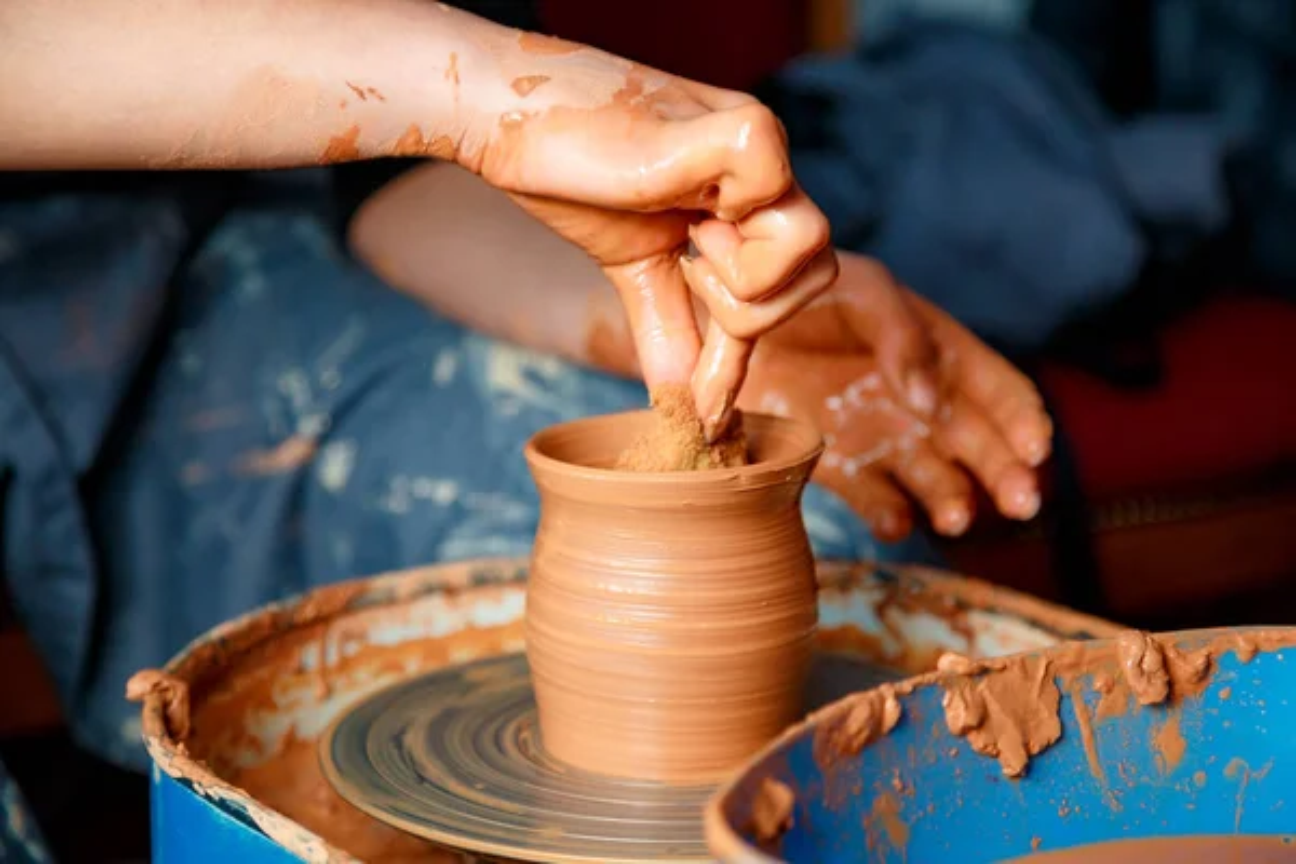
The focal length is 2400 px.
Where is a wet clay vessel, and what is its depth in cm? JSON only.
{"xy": [668, 599], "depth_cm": 75.8}
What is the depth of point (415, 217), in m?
1.089
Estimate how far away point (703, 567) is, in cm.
75.8
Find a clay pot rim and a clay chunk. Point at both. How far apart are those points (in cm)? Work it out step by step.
Clay pot rim: pixel (677, 476), depth ~ 74.7 cm
Clay chunk: pixel (683, 439), depth ~ 76.9 cm
Gap in the image plane ~ 1.2 cm
Depth gap = 76.9 - 74.7 = 2.2 cm
Distance = sqrt(gap in the image plane**2 + depth gap**2) = sqrt(1.2**2 + 2.2**2) = 2.5 cm
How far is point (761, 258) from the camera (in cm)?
74.1
